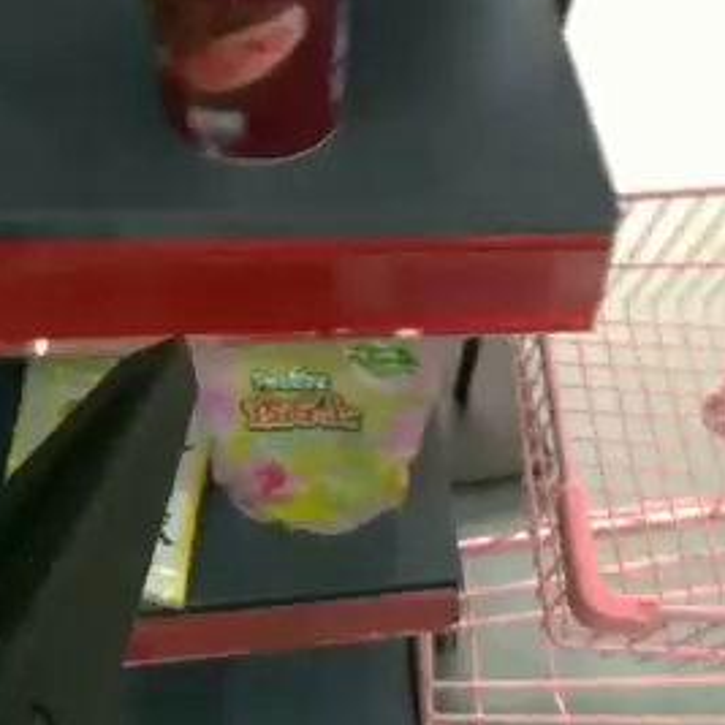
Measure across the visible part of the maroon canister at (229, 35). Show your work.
True size: about 5.7 cm
Opposite edges: (156, 35), (346, 35)
Size in the image = 346 - 156 = 190 px
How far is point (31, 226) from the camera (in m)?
0.283
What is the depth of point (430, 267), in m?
0.315
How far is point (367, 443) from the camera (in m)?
0.635
